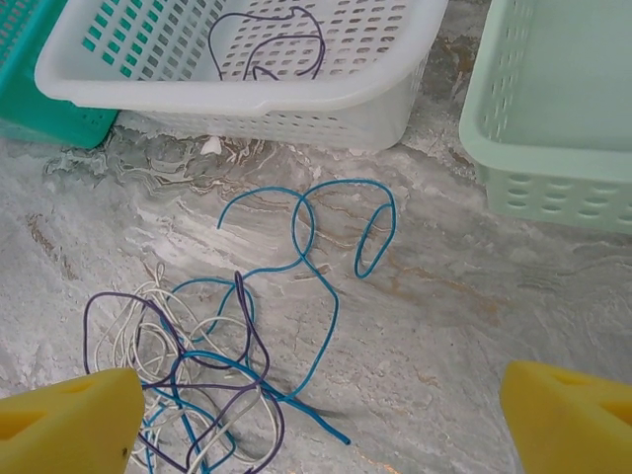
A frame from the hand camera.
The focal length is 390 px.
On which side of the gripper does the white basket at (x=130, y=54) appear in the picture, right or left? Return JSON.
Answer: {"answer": "left"}
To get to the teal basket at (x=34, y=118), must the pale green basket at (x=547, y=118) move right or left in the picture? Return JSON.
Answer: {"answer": "left"}
